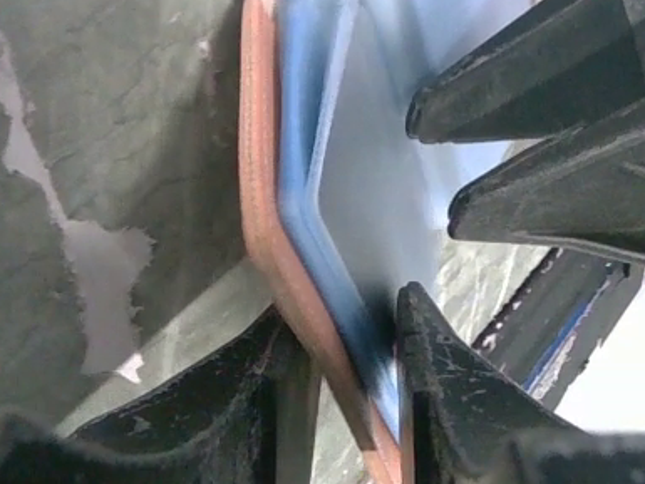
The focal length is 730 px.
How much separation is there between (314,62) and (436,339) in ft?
0.17

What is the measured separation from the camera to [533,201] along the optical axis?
0.462 ft

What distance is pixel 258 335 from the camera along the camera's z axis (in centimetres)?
11.3

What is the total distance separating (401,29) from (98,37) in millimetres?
65

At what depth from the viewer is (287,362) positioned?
0.348 feet

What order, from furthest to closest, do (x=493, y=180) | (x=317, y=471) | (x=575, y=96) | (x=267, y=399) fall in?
(x=317, y=471)
(x=575, y=96)
(x=493, y=180)
(x=267, y=399)

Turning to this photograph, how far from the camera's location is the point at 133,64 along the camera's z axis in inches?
4.86

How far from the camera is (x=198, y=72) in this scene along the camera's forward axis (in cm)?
13.5

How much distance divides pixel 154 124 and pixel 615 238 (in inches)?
3.89

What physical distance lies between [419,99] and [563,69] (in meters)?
0.03

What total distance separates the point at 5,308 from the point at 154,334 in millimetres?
33

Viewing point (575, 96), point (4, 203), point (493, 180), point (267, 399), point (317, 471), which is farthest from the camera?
point (317, 471)

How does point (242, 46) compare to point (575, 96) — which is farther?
point (575, 96)

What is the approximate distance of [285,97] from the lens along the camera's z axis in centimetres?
11.5

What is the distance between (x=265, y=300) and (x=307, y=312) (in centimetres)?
5.7

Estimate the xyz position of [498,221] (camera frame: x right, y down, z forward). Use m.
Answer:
(0.036, -0.004, 0.144)

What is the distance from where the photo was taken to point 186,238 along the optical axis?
14.7cm

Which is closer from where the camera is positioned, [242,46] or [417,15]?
[242,46]

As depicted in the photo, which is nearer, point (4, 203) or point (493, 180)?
point (4, 203)

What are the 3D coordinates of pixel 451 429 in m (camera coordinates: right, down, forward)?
(0.013, 0.019, 0.074)

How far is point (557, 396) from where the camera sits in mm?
377

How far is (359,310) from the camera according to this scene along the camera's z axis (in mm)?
130

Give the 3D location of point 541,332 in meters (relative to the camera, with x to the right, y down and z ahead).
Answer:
(0.104, 0.043, 0.336)
